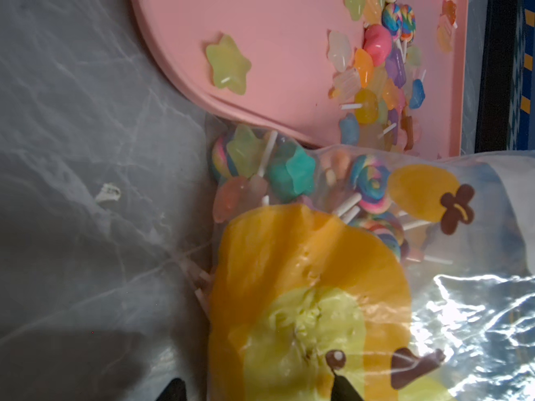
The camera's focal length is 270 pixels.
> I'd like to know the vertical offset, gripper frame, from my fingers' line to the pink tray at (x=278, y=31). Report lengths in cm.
Target offset 11.3 centimetres up.
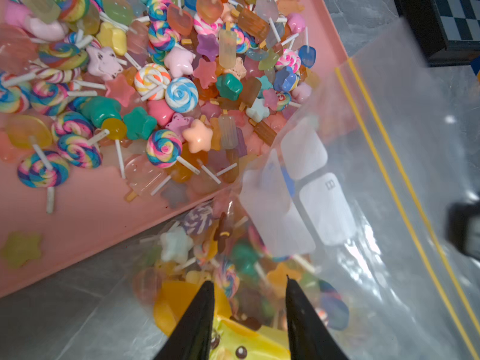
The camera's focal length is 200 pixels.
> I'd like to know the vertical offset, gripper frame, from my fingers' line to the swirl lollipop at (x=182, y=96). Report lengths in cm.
Target offset 6.8 centimetres up.
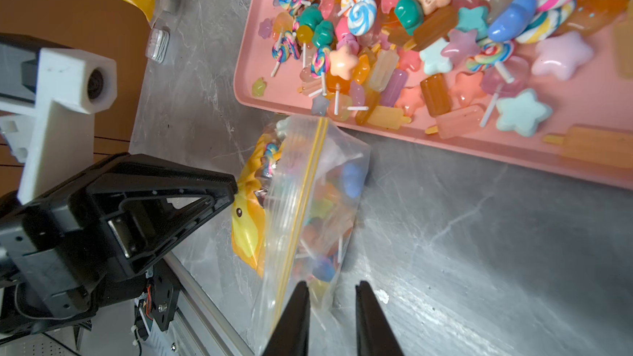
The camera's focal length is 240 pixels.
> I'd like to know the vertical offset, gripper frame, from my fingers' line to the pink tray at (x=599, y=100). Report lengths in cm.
Target offset 5.6 centimetres up.
